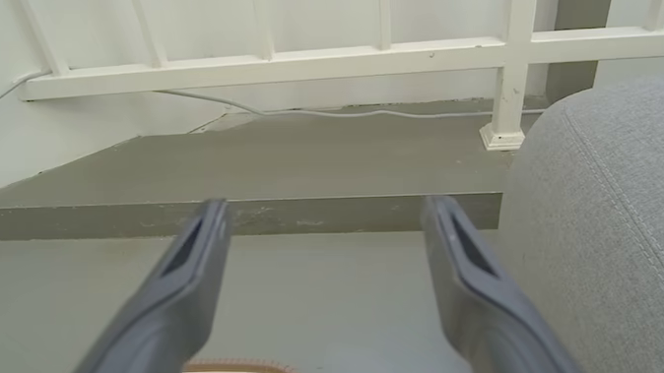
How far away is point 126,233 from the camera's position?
83.4 cm

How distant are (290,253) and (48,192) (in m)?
0.47

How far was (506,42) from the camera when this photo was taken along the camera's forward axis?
73.2 cm

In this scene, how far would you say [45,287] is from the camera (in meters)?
0.75

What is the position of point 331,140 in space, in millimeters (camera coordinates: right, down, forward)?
(0, -88, 917)

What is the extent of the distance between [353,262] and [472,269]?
65.5cm

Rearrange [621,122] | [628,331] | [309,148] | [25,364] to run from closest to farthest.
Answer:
[628,331] → [621,122] → [25,364] → [309,148]

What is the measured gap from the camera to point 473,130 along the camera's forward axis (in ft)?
2.91

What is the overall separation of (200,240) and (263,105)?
0.99 metres

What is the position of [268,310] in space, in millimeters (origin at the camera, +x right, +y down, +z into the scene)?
(-88, 173, 671)

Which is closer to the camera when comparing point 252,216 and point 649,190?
point 649,190

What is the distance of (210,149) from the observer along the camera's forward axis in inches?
36.71

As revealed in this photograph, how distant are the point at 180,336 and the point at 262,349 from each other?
577mm

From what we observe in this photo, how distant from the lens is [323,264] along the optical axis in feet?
2.42

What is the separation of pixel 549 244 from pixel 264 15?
553 mm

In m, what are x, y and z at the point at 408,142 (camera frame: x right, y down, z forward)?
(0.139, -0.080, 0.880)

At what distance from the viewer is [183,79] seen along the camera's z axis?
2.623ft

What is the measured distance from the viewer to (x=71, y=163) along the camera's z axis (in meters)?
0.94

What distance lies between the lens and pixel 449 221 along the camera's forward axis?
9.9cm

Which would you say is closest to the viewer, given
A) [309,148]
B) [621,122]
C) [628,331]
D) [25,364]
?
[628,331]

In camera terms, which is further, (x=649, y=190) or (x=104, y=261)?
(x=104, y=261)

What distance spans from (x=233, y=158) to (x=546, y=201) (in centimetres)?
61.3
